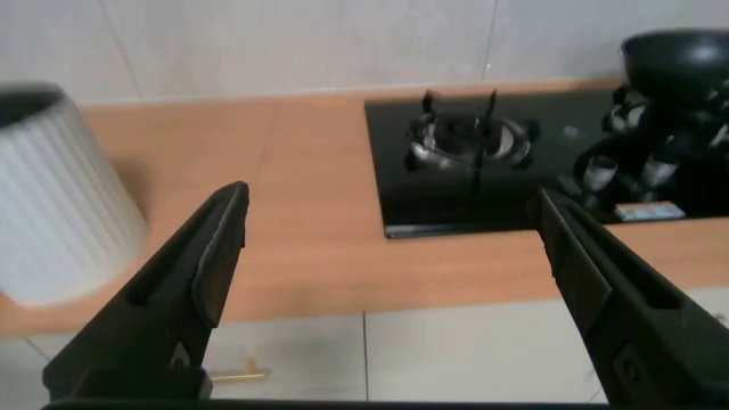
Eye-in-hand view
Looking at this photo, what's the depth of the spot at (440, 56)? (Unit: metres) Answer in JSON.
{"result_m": 0.853}
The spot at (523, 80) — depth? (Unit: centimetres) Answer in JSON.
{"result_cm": 91.2}
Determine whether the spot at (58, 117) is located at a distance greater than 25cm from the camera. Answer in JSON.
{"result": true}
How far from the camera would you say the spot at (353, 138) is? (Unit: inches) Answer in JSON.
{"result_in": 27.8}
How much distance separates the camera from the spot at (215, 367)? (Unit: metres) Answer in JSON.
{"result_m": 0.503}
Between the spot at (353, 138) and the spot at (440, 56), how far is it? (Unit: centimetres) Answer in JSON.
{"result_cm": 32.6}
